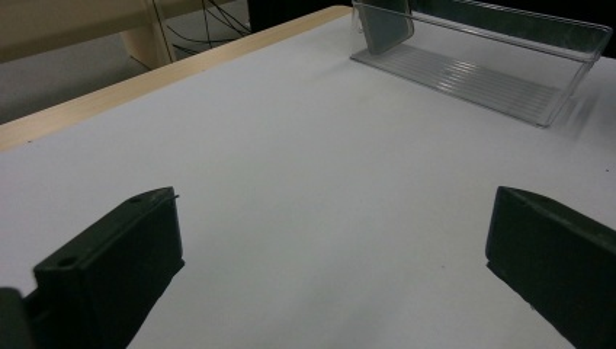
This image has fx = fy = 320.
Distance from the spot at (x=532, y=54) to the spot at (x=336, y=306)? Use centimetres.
31 cm
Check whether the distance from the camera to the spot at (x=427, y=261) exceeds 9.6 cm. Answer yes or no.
Yes
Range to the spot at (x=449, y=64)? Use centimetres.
Approximately 39 cm.
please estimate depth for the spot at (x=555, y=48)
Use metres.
It's roughly 0.34 m from the lens.
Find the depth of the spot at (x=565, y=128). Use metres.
Maybe 0.33 m.
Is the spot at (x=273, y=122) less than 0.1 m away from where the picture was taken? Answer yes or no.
No
